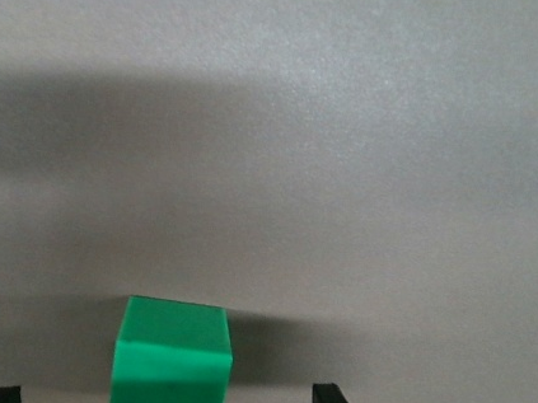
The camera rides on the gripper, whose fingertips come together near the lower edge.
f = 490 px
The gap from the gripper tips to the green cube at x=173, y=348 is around 2.6 cm.
